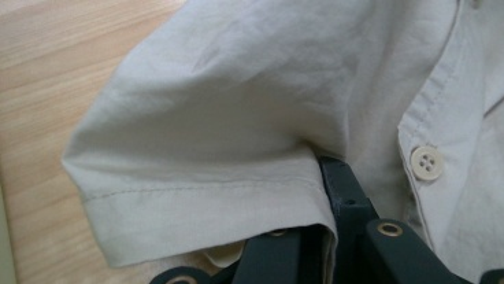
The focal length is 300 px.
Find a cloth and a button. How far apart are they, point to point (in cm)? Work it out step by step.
Cloth: pixel (267, 84), depth ≈ 8.1 cm
Button: pixel (426, 155), depth ≈ 9.8 cm
Offset across the image ≈ 5.4 cm
Depth offset = 9.8 - 8.1 = 1.7 cm
Straight-line distance = √(offset across the image² + depth offset²) = √(5.4² + 1.7²) = 5.7 cm
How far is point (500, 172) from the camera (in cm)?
10.5
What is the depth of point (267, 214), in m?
0.078
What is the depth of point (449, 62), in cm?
11.9
